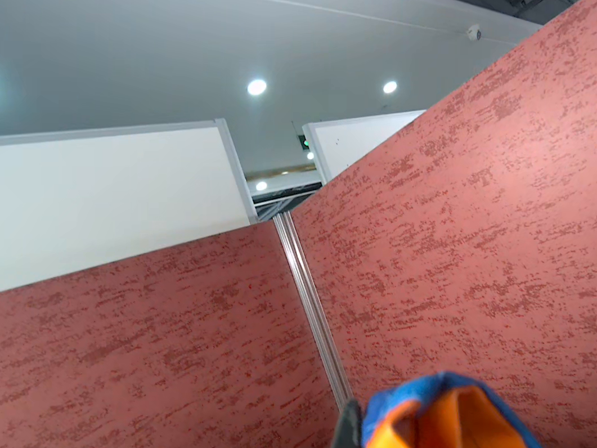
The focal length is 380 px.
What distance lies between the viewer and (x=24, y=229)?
2.643 ft

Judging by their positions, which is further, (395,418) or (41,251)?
(41,251)

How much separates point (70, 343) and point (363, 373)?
593mm

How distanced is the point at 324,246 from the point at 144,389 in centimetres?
44.7

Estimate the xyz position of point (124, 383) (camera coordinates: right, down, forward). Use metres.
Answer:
(-0.313, 0.277, 0.784)

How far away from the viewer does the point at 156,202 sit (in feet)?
3.03

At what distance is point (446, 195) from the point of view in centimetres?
60.1

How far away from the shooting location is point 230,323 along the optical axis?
0.90 m

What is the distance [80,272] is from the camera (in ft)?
2.62

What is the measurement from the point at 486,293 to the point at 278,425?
56.3 cm

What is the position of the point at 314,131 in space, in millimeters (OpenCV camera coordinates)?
(66, -302, 1315)

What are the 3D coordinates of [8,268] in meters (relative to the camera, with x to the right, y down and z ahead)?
(-0.510, 0.072, 0.782)

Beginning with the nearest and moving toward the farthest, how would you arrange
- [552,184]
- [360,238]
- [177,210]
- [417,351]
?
1. [552,184]
2. [417,351]
3. [360,238]
4. [177,210]

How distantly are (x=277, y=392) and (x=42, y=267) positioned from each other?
1.737 feet

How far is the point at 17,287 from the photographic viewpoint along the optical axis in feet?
2.46

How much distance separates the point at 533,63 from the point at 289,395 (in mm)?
812

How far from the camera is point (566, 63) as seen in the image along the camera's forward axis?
41.7cm

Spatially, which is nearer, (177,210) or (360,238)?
(360,238)

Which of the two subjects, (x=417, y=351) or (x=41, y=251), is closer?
(x=417, y=351)

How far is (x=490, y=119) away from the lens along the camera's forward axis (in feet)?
1.67

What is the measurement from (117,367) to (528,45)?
854mm

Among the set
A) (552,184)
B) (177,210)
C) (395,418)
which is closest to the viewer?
(395,418)

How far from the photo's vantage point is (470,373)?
0.64 meters
